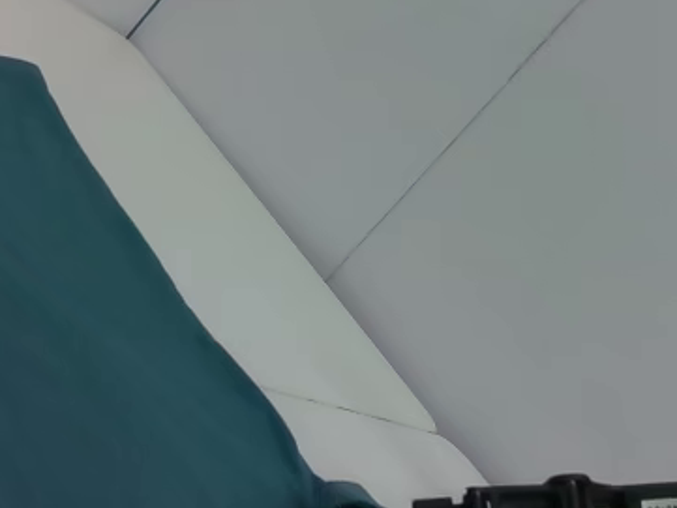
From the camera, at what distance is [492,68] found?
0.991m

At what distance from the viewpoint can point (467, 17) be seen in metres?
1.008

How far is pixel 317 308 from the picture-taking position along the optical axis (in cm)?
95.2

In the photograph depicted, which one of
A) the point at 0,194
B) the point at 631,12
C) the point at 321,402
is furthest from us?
the point at 631,12

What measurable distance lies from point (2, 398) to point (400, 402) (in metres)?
0.490

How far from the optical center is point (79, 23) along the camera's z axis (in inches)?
43.52

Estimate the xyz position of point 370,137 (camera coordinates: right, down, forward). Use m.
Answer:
(0.029, -0.107, 1.044)

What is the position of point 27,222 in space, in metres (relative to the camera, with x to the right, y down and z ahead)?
(-0.171, -0.018, 0.629)

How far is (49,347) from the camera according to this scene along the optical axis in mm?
539

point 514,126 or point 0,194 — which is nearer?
point 0,194

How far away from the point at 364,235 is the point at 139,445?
1.726ft

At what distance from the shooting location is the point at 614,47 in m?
0.938

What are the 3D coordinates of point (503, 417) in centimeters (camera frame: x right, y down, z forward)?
(13.4, 13.3, 94.2)

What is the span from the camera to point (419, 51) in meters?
1.030

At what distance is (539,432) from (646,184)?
0.215 meters

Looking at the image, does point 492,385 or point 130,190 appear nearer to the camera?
point 130,190

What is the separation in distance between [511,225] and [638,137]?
0.415 ft

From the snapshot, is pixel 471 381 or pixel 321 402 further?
pixel 471 381

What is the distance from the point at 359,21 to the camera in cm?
106.7

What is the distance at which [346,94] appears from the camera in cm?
106.4

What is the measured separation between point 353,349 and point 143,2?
1.544ft

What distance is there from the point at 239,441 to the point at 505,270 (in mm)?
406

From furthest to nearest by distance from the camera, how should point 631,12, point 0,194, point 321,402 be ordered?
point 631,12
point 321,402
point 0,194
